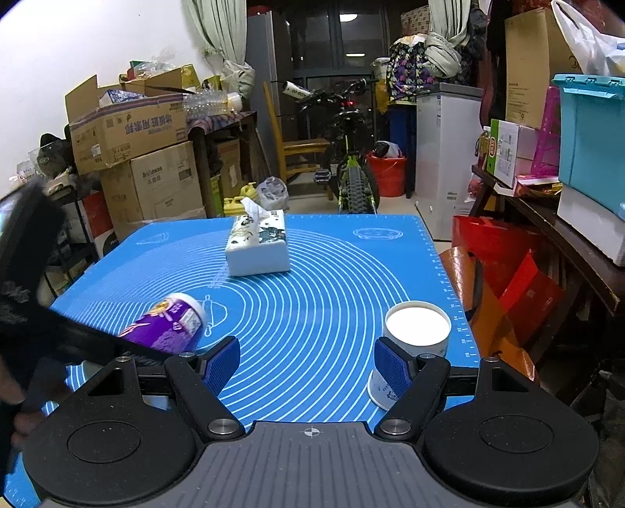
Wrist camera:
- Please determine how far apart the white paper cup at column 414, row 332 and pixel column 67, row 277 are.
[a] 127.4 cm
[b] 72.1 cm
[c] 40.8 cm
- a
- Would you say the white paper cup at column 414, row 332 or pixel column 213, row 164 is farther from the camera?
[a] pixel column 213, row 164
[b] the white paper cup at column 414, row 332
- a
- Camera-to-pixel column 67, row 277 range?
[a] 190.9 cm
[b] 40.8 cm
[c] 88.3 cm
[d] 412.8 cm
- c
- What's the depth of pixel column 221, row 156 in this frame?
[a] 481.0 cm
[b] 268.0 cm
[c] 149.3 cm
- c
